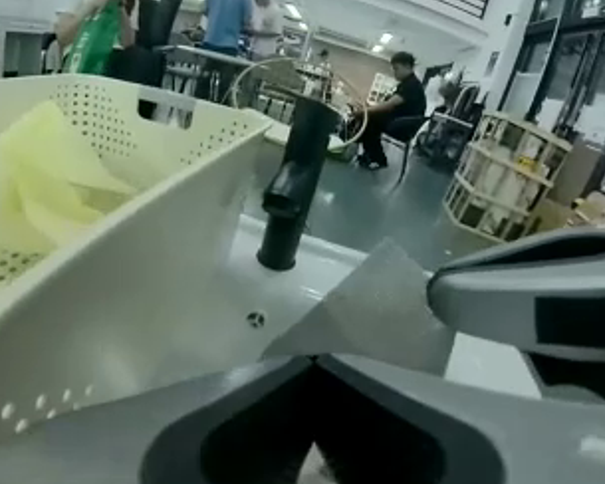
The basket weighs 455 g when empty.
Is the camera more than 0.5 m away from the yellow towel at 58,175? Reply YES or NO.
NO
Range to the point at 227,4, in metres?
2.37 m
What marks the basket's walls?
Rows of small holes
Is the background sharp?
No, the background looks soft and somewhat blurry.
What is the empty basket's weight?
The empty basket weighs 455 g.
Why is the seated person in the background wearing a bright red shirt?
The seated person's shirt is actually black, not bright red.
